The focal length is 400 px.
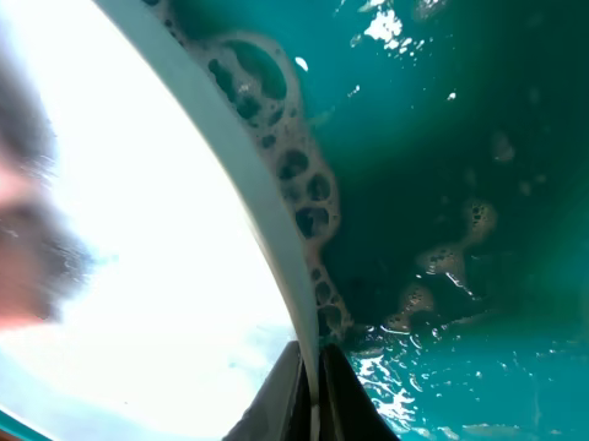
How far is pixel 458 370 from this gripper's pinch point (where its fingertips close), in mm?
37

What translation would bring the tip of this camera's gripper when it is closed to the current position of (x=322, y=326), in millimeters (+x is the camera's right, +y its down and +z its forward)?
(3, -6, 11)

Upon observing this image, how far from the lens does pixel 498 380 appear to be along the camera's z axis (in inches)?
3.64

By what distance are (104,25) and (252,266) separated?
6.1 cm

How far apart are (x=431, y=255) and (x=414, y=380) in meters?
0.042

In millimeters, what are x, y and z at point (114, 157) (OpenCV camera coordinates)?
(-43, -15, 98)

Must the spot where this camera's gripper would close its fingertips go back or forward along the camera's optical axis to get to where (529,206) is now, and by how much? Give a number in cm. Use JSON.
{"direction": "back", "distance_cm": 2.7}

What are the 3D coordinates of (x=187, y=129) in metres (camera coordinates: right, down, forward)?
(-0.023, -0.019, 0.085)

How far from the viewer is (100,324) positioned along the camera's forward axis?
13.9 centimetres

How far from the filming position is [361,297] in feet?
0.316

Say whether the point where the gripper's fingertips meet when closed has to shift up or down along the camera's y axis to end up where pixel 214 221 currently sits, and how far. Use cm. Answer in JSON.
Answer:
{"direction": "up", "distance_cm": 3.4}

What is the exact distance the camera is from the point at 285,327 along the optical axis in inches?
4.19

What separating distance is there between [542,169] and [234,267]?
7.2 cm

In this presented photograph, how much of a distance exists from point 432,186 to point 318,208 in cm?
2.6

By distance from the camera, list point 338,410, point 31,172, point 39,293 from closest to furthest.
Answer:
1. point 338,410
2. point 31,172
3. point 39,293

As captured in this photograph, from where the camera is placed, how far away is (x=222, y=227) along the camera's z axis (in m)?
0.098

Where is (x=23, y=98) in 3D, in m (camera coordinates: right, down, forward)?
(-0.065, -0.029, 0.098)

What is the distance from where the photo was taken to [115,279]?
12.5cm

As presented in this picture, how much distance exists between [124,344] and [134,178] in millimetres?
71

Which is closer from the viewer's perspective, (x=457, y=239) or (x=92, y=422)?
(x=457, y=239)

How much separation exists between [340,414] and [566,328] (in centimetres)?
5.2

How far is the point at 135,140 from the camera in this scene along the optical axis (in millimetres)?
93

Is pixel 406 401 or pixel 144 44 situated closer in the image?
pixel 144 44

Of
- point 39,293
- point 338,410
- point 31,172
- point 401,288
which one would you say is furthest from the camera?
point 39,293

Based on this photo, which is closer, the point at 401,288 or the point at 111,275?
the point at 401,288

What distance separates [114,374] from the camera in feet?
0.498

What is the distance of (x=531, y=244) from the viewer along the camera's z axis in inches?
2.80
